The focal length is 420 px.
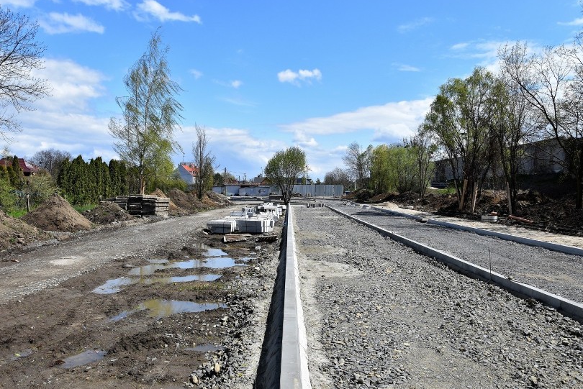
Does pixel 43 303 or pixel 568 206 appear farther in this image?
pixel 568 206

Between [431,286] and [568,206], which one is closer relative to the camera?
[431,286]

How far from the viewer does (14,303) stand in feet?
20.2

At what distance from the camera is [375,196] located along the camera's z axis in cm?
5016

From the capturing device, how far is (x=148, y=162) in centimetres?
2701

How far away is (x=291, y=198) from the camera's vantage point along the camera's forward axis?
2365 inches

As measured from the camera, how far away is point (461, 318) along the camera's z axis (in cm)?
520

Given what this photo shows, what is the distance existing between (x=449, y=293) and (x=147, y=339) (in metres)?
4.47

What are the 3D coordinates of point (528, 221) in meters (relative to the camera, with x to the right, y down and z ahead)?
(10.07, 1.16, 17.60)

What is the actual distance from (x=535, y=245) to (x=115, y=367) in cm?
1182

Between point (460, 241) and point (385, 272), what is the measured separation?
5.90 metres

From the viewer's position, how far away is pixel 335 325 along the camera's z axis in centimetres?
496

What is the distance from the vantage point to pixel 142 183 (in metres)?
26.8

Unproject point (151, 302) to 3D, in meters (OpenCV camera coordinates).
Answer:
(-2.18, 1.68, 6.51)

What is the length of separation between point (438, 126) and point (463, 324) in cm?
2424

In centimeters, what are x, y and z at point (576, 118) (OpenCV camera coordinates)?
(1293, -346, 1882)

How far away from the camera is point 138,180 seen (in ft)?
92.1

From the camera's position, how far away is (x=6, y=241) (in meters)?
11.8

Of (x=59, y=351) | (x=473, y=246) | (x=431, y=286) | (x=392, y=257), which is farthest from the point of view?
(x=473, y=246)

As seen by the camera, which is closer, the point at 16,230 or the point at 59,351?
the point at 59,351

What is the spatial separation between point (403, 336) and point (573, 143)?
778 inches

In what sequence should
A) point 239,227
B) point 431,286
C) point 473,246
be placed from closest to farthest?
point 431,286, point 473,246, point 239,227

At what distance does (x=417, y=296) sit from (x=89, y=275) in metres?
6.14
